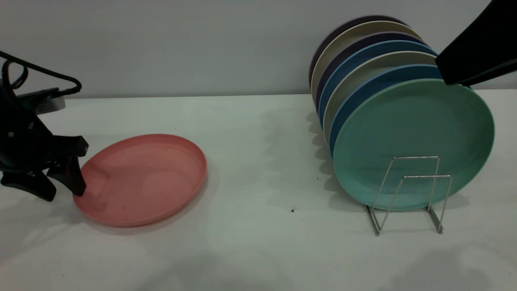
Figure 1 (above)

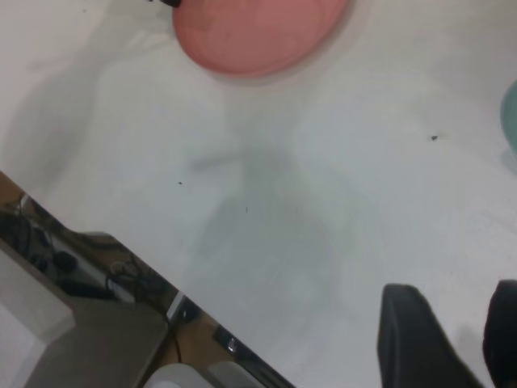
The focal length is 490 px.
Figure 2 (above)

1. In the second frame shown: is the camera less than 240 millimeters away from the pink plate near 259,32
no
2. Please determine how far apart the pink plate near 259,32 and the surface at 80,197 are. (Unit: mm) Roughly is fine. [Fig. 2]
~272 millimeters
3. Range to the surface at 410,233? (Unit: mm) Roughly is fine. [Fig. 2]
~410 millimeters
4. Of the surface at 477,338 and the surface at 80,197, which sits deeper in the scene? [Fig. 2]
the surface at 80,197
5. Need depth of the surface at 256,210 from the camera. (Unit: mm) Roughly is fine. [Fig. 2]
~473 millimeters
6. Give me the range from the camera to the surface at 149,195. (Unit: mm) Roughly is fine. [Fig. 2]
~529 millimeters
